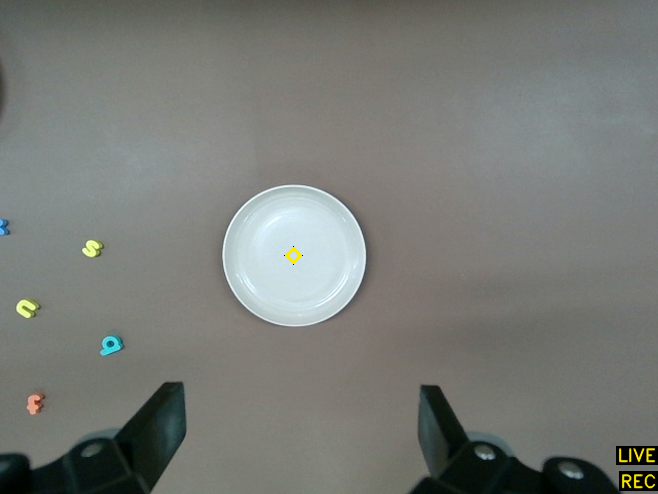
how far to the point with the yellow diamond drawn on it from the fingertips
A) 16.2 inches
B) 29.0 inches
A) 16.2 inches

